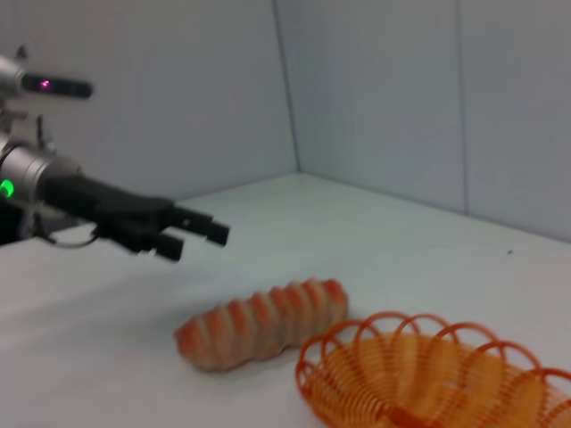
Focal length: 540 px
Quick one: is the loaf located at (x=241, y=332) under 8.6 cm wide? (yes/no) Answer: yes
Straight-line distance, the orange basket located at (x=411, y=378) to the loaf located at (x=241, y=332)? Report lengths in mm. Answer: 131 mm
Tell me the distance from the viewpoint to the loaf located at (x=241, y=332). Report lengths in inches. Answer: 16.2 in
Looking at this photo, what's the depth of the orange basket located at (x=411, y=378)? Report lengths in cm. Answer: 35.3 cm
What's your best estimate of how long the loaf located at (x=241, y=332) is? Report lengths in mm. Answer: 140 mm
